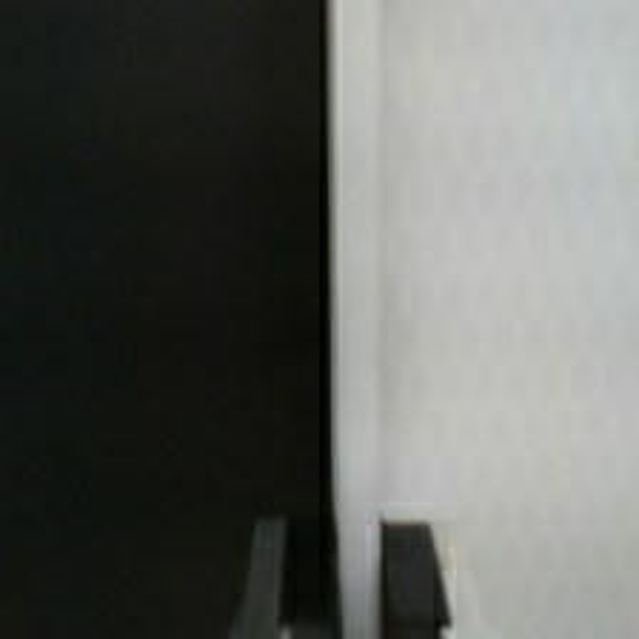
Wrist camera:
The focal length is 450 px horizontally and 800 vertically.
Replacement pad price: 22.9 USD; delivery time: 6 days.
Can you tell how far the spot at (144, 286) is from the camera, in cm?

9.8

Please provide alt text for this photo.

A blurry close-up from a gripper's camera shows a black area beside a pale, faintly patterned surface, with two gripper fingers at the bottom edge.

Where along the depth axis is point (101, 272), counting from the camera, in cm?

9.8

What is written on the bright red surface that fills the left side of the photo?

The surface on the left side is black rather than red, and no writing is visible on it.

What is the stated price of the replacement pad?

The stated price of the replacement pad is 22.9 USD.

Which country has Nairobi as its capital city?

Kenya

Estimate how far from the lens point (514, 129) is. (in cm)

10.0

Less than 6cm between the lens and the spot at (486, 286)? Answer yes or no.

No

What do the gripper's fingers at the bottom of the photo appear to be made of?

They appear to be made of a dark, rigid material such as plastic or metal.

